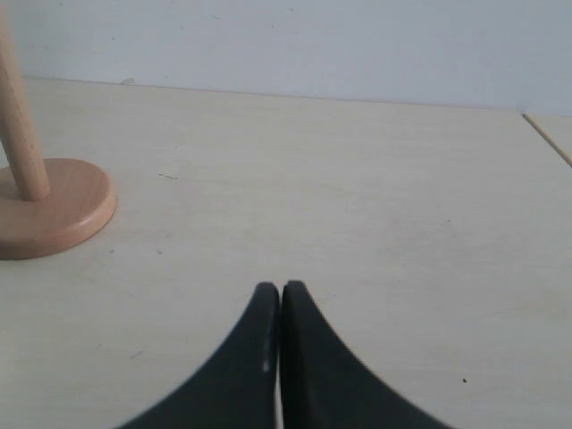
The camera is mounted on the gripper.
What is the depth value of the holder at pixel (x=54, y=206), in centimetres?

approx. 38.9 cm

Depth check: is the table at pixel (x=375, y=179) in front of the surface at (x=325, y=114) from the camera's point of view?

yes

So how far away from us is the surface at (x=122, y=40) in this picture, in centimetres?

approx. 63.6 cm

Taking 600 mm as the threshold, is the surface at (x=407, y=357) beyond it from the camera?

no

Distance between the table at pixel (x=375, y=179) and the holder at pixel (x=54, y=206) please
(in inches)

approx. 12.7 in

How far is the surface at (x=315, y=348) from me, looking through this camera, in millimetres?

approx. 83 mm

